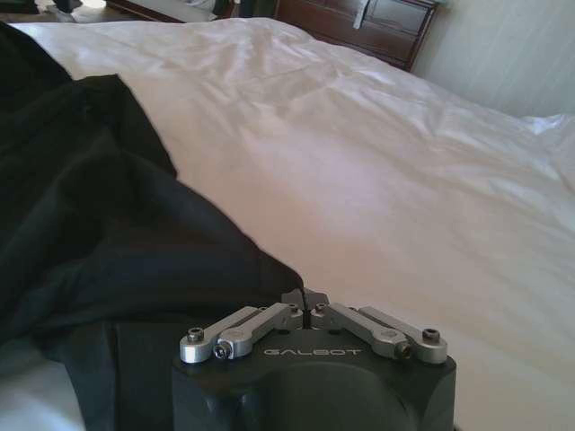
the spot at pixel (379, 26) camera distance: 254.8 cm.
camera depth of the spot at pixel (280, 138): 50.4 cm.
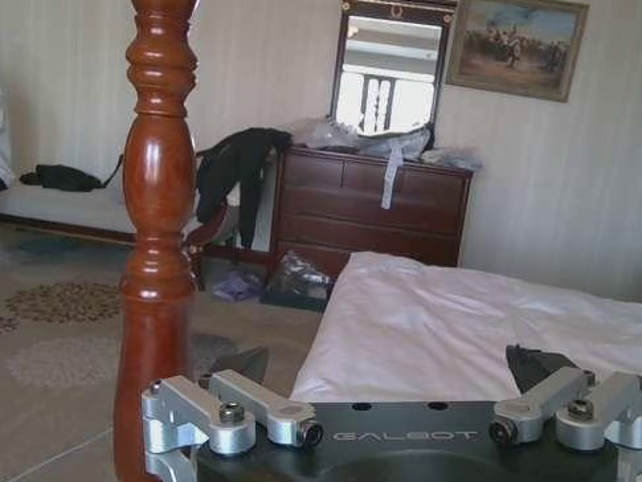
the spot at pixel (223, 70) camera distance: 362.0 cm.
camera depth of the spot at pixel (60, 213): 315.9 cm.
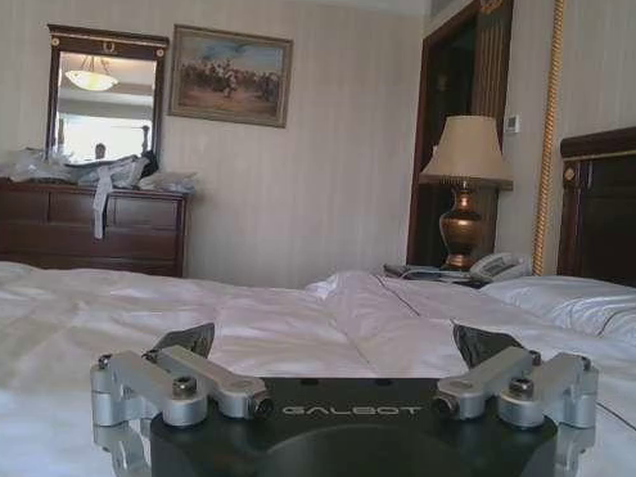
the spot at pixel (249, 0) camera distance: 343.2 cm.
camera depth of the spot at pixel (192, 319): 107.0 cm.
